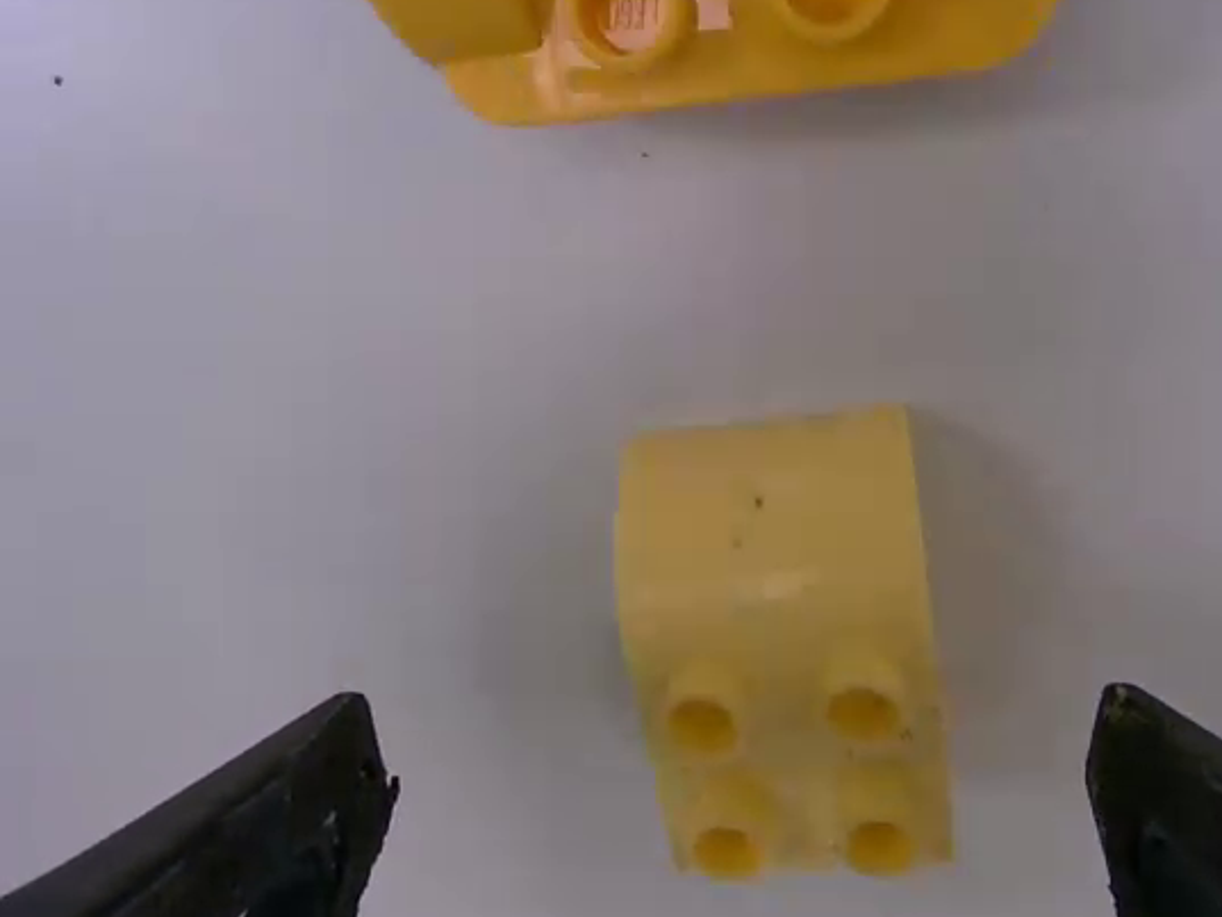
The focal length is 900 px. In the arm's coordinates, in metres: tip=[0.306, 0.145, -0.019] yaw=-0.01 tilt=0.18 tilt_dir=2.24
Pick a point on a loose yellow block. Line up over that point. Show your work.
Loose yellow block: at (777, 515)
Where the gripper would land: (737, 740)
Gap right in the image: about 0.004 m
Gap up in the image: about 0.028 m
Image right, in the arm's axes = (cos(yaw), sin(yaw)) = (cos(-0.01), sin(-0.01)) = (1.000, -0.010)
Image up, in the arm's axes = (-sin(yaw), cos(yaw)) = (0.010, 1.000)
Move = gap right * image right + gap up * image up = 0.004 * (1.000, -0.010) + 0.028 * (0.010, 1.000) = (0.004, 0.028) m
Goal = tip + move = (0.306, 0.145) + (0.004, 0.028) = (0.310, 0.173) m
Length of the move = sqrt(0.004^2 + 0.028^2) = 0.028 m
Lined up to begin with (within 0.02 m)? 0.028 >= 0.02, so no
